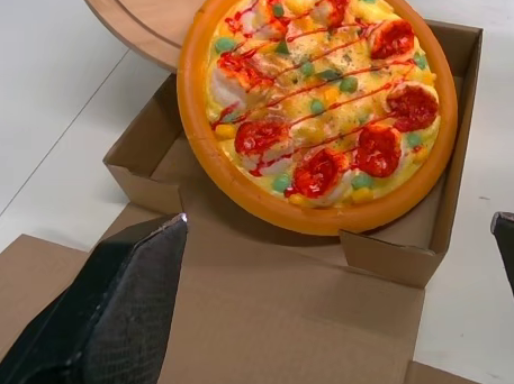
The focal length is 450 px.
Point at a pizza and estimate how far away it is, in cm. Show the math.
Pixel: (322, 100)
Opposite edges: (206, 112), (431, 71)
Size in the image = sqrt((431 - 206)**2 + (112 - 71)**2) = 229 px
Physical size ~ 13.9 cm
Depth = focal length * physical size / size in the image = 450 * 13.9 / 229 = 27.3 cm
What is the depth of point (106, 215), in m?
0.285
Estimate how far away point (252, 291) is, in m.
0.242
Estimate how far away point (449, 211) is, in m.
0.236
